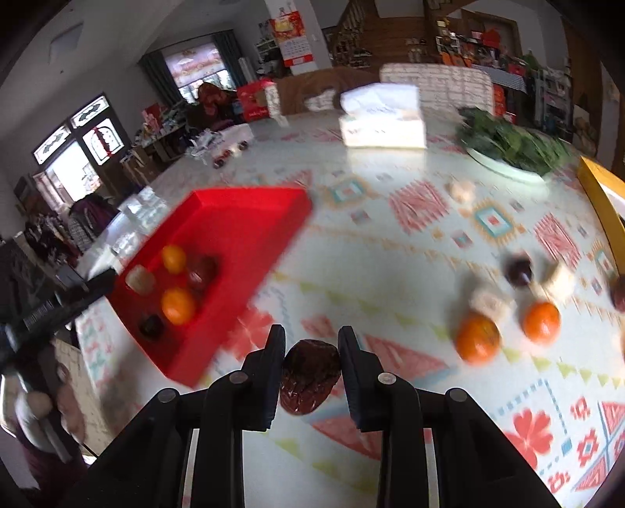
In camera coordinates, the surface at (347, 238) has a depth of 24 cm.
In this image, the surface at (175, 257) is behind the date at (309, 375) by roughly 16 cm.
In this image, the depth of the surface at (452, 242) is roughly 20 cm.
